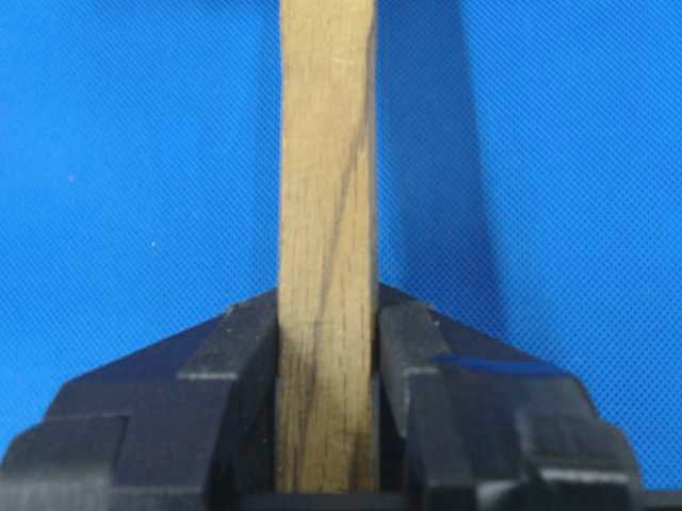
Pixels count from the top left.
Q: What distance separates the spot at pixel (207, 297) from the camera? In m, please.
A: about 0.145 meters
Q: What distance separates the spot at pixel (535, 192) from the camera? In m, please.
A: about 0.141 meters
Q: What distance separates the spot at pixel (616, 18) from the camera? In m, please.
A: about 0.143 meters
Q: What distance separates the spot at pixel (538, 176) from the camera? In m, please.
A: about 0.141 meters
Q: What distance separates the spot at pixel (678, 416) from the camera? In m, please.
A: about 0.129 meters
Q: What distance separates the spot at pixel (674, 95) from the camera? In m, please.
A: about 0.139 meters
